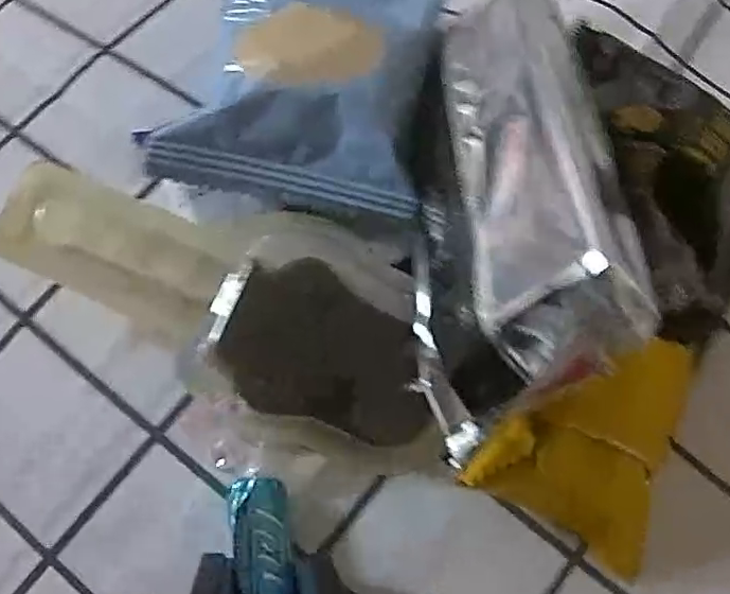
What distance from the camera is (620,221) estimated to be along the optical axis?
143 millimetres

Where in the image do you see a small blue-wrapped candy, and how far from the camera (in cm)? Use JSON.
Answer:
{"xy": [263, 541], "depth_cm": 13.4}

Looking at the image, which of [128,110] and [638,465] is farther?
[128,110]

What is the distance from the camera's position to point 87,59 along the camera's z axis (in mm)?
223

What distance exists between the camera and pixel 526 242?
5.74 inches

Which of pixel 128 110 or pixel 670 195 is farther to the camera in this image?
pixel 128 110

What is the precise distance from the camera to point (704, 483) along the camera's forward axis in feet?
0.588

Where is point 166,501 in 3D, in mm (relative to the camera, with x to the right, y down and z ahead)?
(-45, 46, 170)

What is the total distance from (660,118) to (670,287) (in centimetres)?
4.5

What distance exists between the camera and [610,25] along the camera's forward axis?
9.37 inches

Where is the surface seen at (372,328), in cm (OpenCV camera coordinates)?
(0.2, 0.7, 17.3)

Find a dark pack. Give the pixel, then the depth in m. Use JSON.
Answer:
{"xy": [687, 164], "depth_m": 0.181}

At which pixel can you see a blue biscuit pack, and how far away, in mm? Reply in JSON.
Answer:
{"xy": [314, 90], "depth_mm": 173}

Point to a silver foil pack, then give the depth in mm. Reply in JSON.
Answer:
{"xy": [537, 176], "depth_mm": 151}

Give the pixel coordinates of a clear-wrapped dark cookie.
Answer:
(320,351)

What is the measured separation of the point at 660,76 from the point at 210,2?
13.7 cm

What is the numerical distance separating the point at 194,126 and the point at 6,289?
0.220ft

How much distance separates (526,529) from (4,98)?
0.623ft

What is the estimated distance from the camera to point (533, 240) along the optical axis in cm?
14.5

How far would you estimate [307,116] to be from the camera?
17.3 centimetres

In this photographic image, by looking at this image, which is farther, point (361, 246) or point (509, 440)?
point (361, 246)

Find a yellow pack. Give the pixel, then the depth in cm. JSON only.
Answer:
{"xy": [601, 452], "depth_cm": 16.4}

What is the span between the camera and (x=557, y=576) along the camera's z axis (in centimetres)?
16.9
